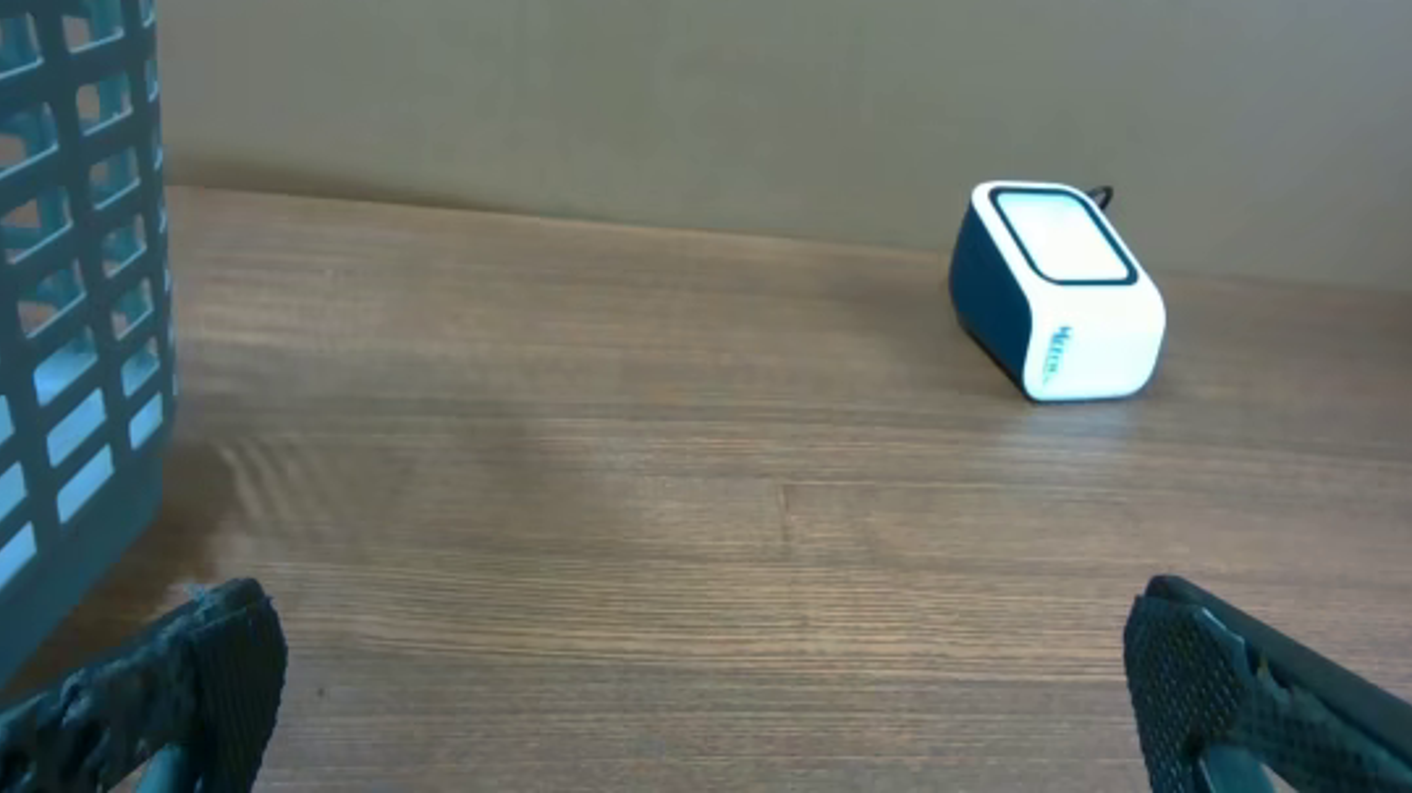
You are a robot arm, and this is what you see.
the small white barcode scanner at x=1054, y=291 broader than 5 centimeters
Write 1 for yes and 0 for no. 1
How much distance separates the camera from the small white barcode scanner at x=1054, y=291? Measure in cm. 45.7 centimeters
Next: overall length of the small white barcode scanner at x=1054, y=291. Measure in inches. 5.6 inches
